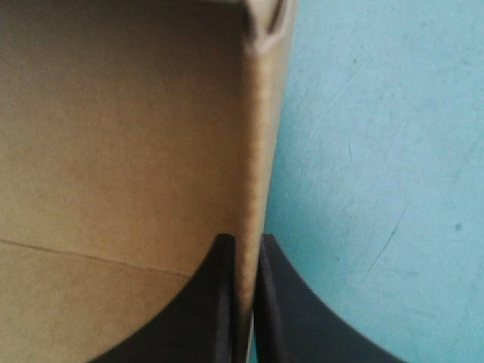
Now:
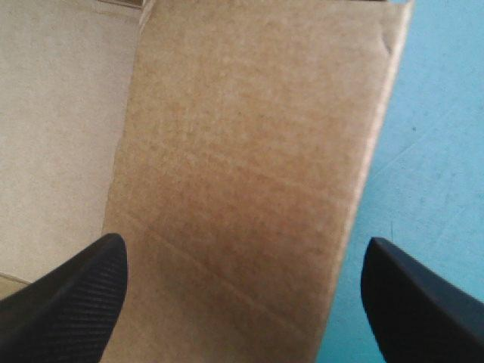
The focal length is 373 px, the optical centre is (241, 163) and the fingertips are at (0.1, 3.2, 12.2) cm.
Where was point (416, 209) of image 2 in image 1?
[367, 128]
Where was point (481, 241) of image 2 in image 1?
[426, 149]
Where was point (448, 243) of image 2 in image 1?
[398, 155]
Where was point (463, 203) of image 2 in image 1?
[404, 117]
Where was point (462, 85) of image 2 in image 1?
[387, 21]
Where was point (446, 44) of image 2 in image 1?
out of view
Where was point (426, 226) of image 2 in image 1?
[378, 142]
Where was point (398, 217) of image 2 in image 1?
[353, 137]
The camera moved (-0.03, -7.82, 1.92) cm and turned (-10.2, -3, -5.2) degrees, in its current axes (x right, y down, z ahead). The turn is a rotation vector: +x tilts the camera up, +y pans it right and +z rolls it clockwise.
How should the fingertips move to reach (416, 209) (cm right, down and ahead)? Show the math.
Match in image 1: (367, 128)
Lens distortion: small
With the camera's turn undone = (367, 128) rotated by (10.2, 3, 5.2) degrees = (399, 71)
Parallax in y = 71 - 209 = -138 px
Pixels from centre = 71 - 163 = -92 px
Depth = (focal length * move down - pixels from centre * move ahead) / parallax = (373 * (-7.82) - (-92) * 1.92) / (-138) = (-2916.86 - (-176.64)) / (-138) = -2740.22 / (-138) = 19.9 cm
Right of the camera = (x - centre x) * depth / focal length = (416 - 241) * 19.9 / 373 = 9.3 cm
Down from the camera = (y - centre y) * depth / focal length = (209 - 163) * 19.9 / 373 = 2.5 cm
Offset = (right, down, depth) - fingertips = (9.3, 2.5, 19.9) - (0.1, 3.2, 12.2) = (9.2, -0.7, 7.7) cm
Between the fingers? no
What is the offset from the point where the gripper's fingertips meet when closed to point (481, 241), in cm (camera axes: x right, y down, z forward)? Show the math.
Match in image 1: (426, 149)
Lens distortion: small
With the camera's turn undone = (426, 149) rotated by (10.2, 3, 5.2) degrees = (459, 99)
Parallax in y = 99 - 241 = -142 px
Pixels from centre = 99 - 163 = -64 px
Depth = (focal length * move down - pixels from centre * move ahead) / parallax = (373 * (-7.82) - (-64) * 1.92) / (-142) = (-2916.86 - (-122.88)) / (-142) = -2793.98 / (-142) = 19.7 cm
Right of the camera ~ 12.5 cm
Down from the camera ~ 4.1 cm
Offset = (right, down, depth) - fingertips = (12.5, 4.1, 19.7) - (0.1, 3.2, 12.2) = (12.4, 0.9, 7.5) cm
Between the fingers? no
